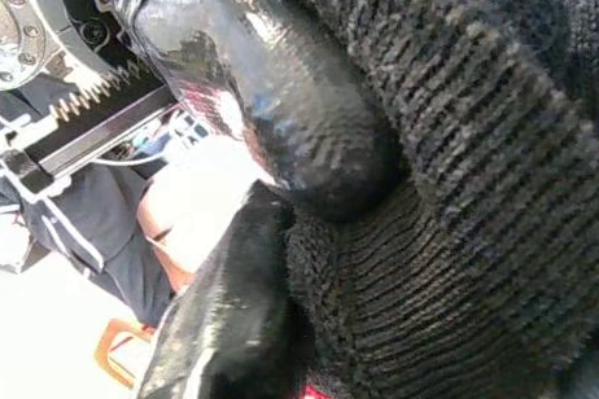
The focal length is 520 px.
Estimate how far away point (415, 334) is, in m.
0.056
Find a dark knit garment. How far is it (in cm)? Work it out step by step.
Pixel: (447, 301)
Opposite edges: (297, 298), (529, 52)
Size in the image = √((529 - 297)² + (298 - 52)²) = 338 px
Real size ≈ 3.7 cm
Depth = focal length · real size / size in the image = 520 · 3.7 / 338 = 5.7 cm
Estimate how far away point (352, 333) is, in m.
0.058
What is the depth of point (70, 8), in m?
0.117
